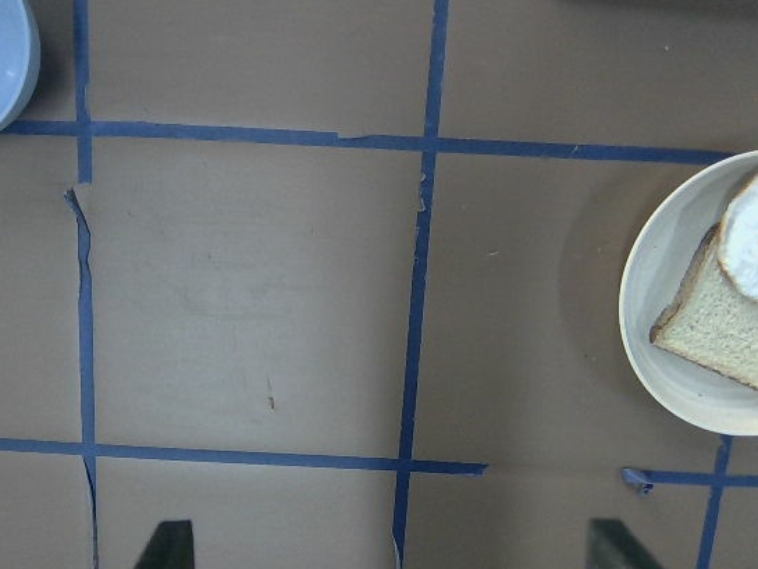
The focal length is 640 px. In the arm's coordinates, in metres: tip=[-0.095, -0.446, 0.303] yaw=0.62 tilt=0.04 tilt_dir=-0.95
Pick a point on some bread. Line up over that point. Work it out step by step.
Bread: at (718, 329)
Spot straight below the gripper: (354, 318)
Error right in the image: about 0.254 m
Error up in the image: about -0.008 m
Image right, in the arm's axes = (cos(yaw), sin(yaw)) = (cos(0.62), sin(0.62)) = (0.814, 0.581)
Image up, in the arm's axes = (-sin(yaw), cos(yaw)) = (-0.581, 0.814)
Move = error right * image right + error up * image up = 0.254 * (0.814, 0.581) + (-0.008) * (-0.581, 0.814) = (0.211, 0.141) m
Goal = tip + move = (-0.095, -0.446) + (0.211, 0.141) = (0.116, -0.305) m
Distance to move = sqrt(0.211^2 + 0.141^2) = 0.254 m
Lined up before moving (within 0.02 m)? 0.254 >= 0.02, so no
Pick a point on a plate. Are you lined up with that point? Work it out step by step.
Plate: at (703, 398)
Spot straight below the gripper: (354, 318)
Error right in the image: about 0.254 m
Error up in the image: about -0.062 m
Image right, in the arm's axes = (cos(yaw), sin(yaw)) = (cos(0.62), sin(0.62)) = (0.814, 0.581)
Image up, in the arm's axes = (-sin(yaw), cos(yaw)) = (-0.581, 0.814)
Move = error right * image right + error up * image up = 0.254 * (0.814, 0.581) + (-0.062) * (-0.581, 0.814) = (0.243, 0.097) m
Goal = tip + move = (-0.095, -0.446) + (0.243, 0.097) = (0.148, -0.349) m
Distance to move = sqrt(0.243^2 + 0.097^2) = 0.262 m
Lined up (within 0.02 m)? 0.262 >= 0.02, so no
